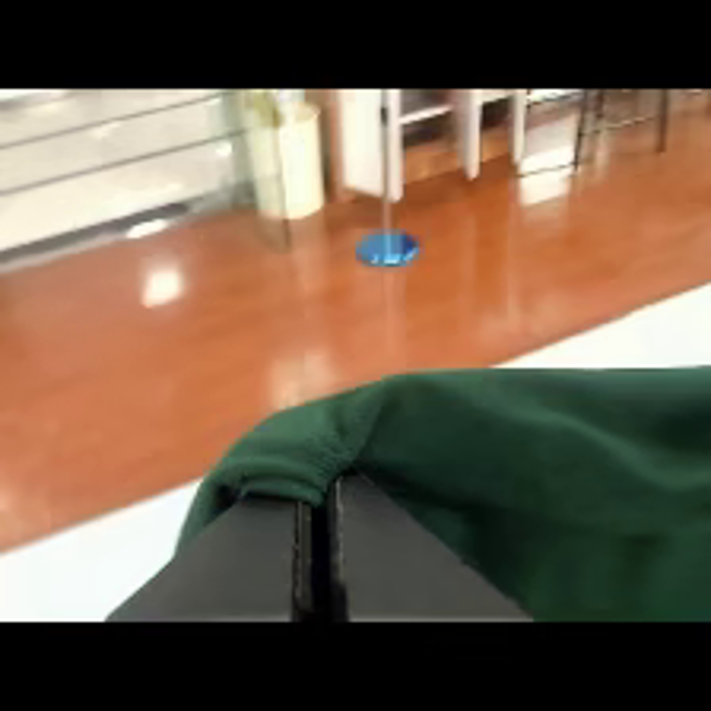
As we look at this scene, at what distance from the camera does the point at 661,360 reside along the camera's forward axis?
1080 millimetres
